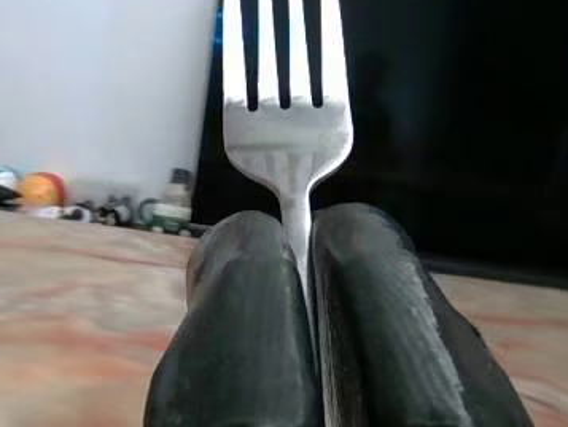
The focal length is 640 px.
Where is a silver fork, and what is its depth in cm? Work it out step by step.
Location: (290, 148)
Opposite edges: (225, 117), (350, 117)
Size in the image = 350 - 225 = 125 px
Physical size ≈ 2.3 cm
Distance from the camera = focal length * physical size / size in the image = 640 * 2.3 / 125 = 11.8 cm
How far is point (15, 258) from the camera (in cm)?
78.6
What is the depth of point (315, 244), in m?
0.091
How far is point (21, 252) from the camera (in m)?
0.819
